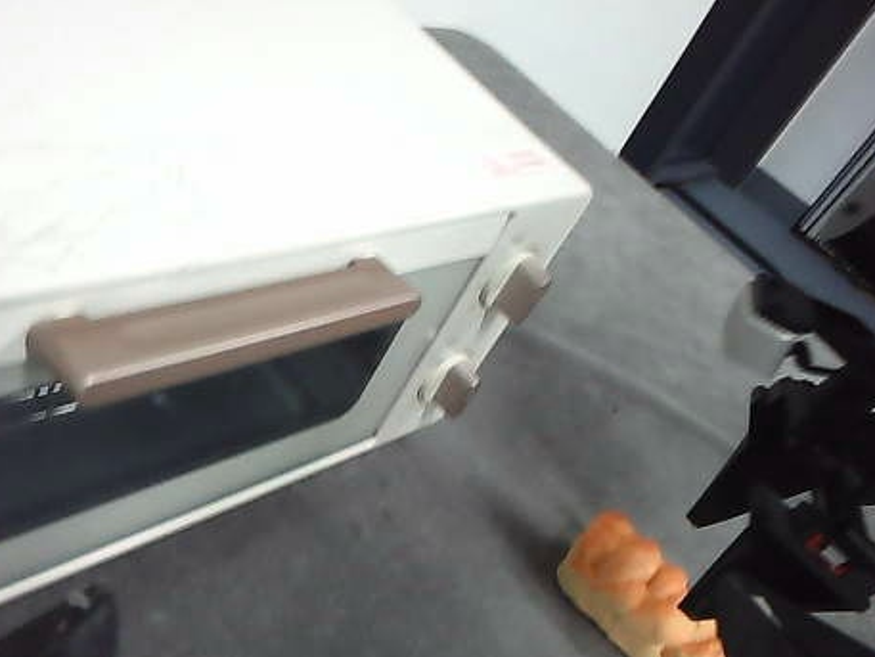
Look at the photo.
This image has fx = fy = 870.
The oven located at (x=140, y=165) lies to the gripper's left.
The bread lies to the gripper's right.
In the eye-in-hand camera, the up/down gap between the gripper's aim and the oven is 4.2 centimeters up.
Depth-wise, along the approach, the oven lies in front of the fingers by 18.5 centimeters.
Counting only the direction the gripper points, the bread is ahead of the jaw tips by 30.8 centimeters.
